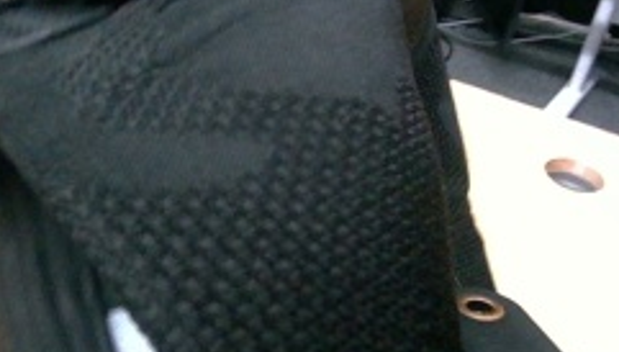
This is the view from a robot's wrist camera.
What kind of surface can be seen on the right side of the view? There is a pale, flat board or tabletop with a round hole in it.
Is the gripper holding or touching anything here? No gripper is clearly visible, so I can't tell
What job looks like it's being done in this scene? Unclear, possibly handling dark fabric
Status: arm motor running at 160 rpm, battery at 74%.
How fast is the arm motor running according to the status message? The arm motor is running at 160 rpm.
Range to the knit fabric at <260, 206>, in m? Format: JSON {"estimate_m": 0.066}
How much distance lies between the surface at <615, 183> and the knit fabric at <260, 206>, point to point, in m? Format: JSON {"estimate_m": 0.492}
